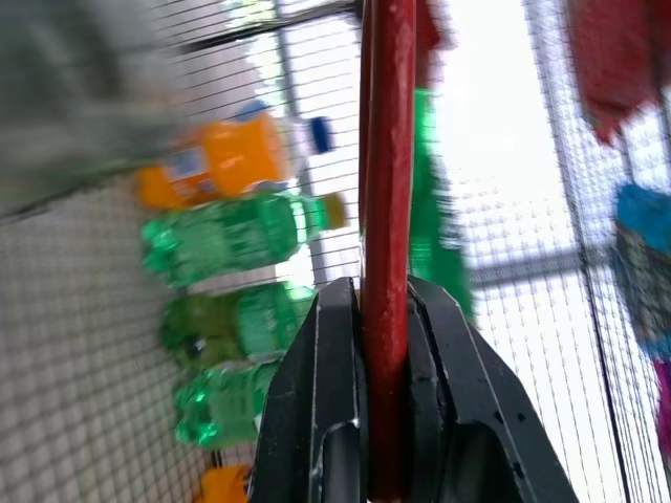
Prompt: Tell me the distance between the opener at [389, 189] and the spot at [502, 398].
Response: It's about 3.5 cm.

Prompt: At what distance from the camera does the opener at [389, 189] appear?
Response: I'd say 5.9 cm.

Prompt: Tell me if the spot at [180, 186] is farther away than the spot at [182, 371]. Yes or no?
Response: no

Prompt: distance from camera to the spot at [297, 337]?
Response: It's 7.4 cm away.

